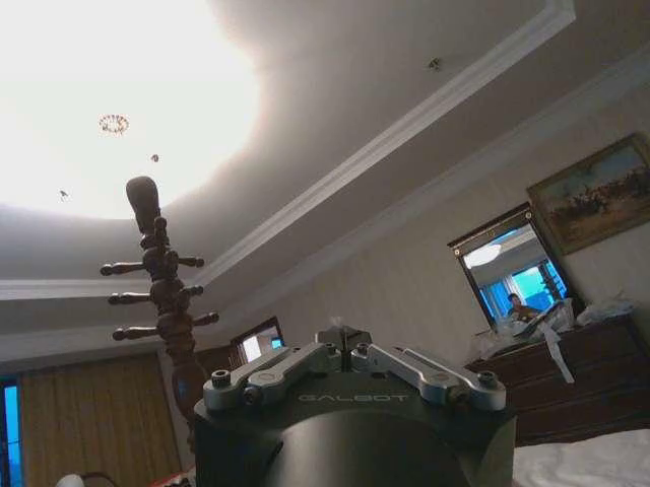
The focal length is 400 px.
The estimated depth of pixel (20, 283) from the camera is 304 centimetres.
The estimated depth of pixel (374, 269) from the camera is 413 centimetres.
The estimated depth of pixel (442, 196) from the camera is 372 centimetres.
The estimated depth of pixel (379, 177) from the camera is 328 centimetres.
The estimated depth of pixel (334, 300) from the camera is 443 centimetres.
The estimated depth of pixel (600, 42) from the camera is 260 centimetres.
Pixel (261, 125) is at a depth of 240 centimetres.
